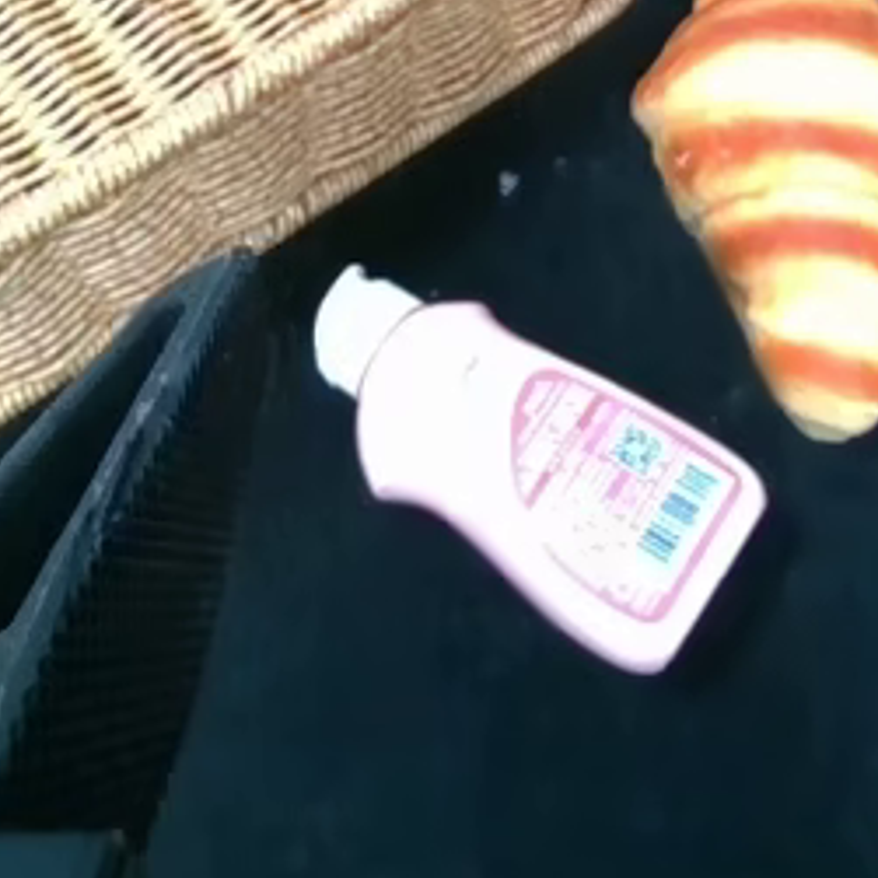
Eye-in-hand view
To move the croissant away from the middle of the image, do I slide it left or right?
right
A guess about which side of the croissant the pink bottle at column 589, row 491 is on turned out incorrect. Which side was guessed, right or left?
right
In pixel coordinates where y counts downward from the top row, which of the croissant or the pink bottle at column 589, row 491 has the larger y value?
the pink bottle
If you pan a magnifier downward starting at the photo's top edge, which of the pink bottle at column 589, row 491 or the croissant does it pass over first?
the croissant
